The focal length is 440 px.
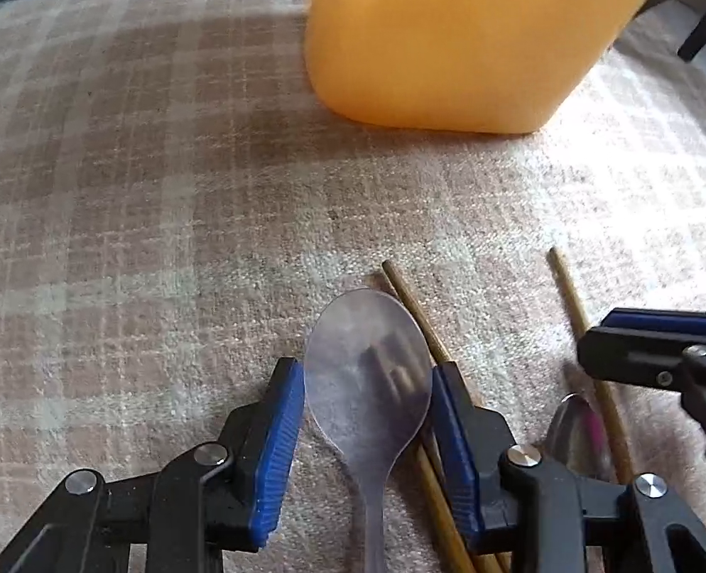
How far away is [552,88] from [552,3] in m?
0.049

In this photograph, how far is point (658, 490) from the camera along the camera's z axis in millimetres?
60

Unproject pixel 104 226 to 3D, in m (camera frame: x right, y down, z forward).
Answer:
(-0.089, -0.020, 0.137)

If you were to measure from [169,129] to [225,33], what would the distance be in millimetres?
69

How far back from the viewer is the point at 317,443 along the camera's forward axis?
0.400ft

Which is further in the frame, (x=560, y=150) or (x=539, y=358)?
(x=560, y=150)

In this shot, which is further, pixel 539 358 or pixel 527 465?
pixel 539 358

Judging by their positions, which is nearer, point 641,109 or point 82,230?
point 82,230

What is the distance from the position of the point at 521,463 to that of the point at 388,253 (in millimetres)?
91

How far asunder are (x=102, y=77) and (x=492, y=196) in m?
0.185

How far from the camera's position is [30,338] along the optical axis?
0.117 m

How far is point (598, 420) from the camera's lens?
0.126 m

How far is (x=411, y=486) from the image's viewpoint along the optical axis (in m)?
0.120

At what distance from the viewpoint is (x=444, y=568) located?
0.111m

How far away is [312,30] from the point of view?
0.148 meters

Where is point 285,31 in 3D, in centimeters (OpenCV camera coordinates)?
(-3.5, -12.7, 19.1)

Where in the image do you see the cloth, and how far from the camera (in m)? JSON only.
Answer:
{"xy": [79, 170], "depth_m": 0.143}

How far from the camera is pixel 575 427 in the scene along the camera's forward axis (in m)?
0.120

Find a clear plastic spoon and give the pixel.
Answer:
(373, 454)
